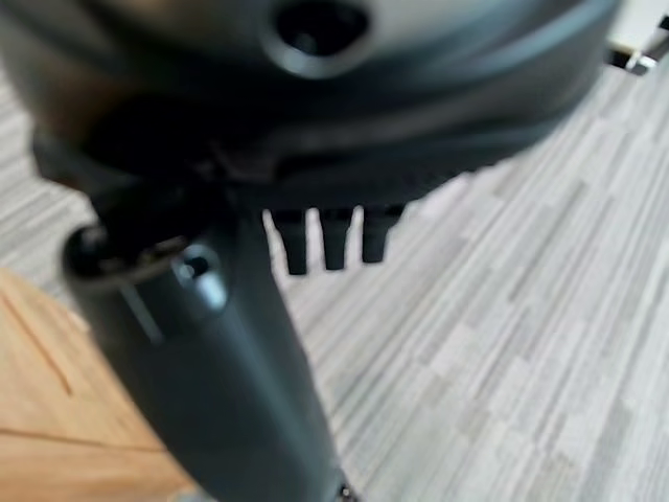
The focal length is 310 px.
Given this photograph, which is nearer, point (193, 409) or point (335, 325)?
point (193, 409)

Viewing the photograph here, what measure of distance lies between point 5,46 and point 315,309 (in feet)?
2.086

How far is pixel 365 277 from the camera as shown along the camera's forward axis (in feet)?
2.308

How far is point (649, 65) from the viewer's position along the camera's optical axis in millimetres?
1039

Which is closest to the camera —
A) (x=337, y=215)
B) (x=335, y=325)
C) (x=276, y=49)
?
(x=276, y=49)

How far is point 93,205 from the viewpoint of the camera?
0.061 m

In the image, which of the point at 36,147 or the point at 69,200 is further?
the point at 69,200

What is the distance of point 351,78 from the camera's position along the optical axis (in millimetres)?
46

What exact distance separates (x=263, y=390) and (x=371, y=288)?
630 mm

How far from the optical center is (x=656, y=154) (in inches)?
34.03

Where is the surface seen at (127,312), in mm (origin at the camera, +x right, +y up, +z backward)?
(-35, -8, -53)

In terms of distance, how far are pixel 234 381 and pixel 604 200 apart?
1.049 m

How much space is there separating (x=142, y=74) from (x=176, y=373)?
0.165 ft

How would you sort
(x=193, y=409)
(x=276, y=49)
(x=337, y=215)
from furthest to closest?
(x=337, y=215), (x=193, y=409), (x=276, y=49)

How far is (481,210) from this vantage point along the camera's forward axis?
2.591ft

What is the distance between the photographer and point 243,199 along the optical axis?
66mm

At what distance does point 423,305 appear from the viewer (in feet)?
2.197

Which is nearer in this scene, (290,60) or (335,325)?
(290,60)

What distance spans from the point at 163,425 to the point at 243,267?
0.038 meters

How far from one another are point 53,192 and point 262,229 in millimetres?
1075

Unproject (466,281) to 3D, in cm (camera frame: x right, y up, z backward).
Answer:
(29.7, -4.4, -70.1)

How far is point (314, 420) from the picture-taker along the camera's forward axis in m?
0.082

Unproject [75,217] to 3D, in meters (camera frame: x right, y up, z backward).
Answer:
(-0.646, 0.113, -0.796)
